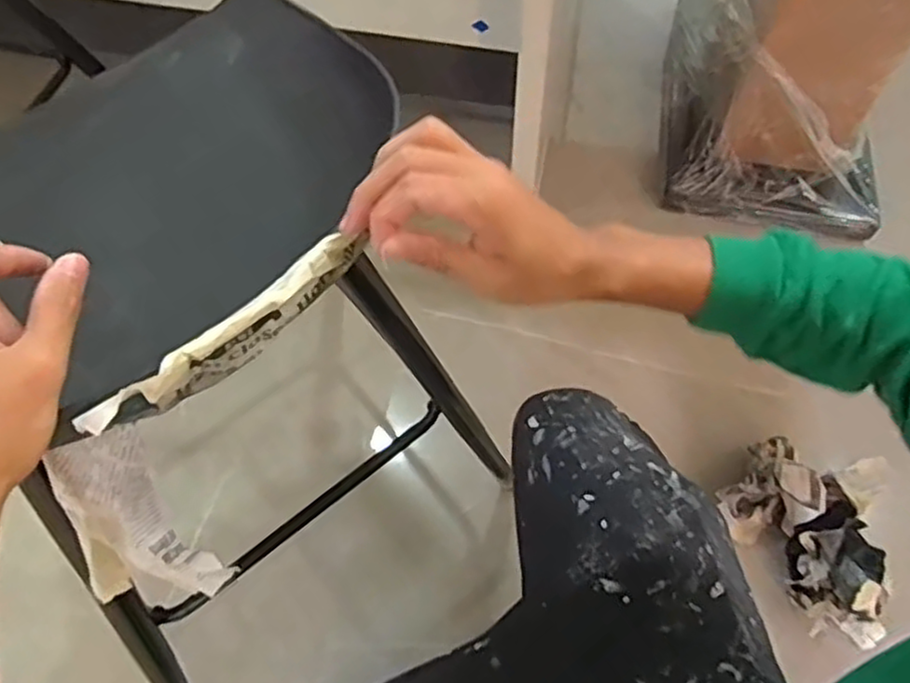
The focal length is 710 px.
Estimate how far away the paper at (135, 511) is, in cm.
46.9
